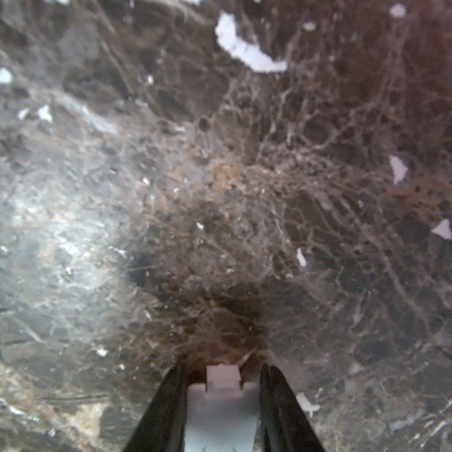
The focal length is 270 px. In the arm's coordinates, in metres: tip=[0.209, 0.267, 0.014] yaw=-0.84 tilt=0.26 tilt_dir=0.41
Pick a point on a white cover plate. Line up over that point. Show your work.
White cover plate: pixel (221, 421)
Where the gripper would land: (218, 382)
Error right in the image ≈ 0.001 m
Error up in the image ≈ -0.012 m
Image right, in the arm's axes = (cos(yaw), sin(yaw)) = (cos(-0.84), sin(-0.84)) = (0.667, -0.745)
Image up, in the arm's axes = (-sin(yaw), cos(yaw)) = (0.745, 0.667)
Move = error right × image right + error up × image up = 0.001 × (0.667, -0.745) + (-0.012) × (0.745, 0.667) = (-0.008, -0.009) m
Goal = tip + move = (0.209, 0.267) + (-0.008, -0.009) = (0.201, 0.258) m
Distance to move = √((-0.008)² + (-0.009)²) = 0.012 m
Already lined up (within 0.02 m)? 0.012 < 0.02, so yes
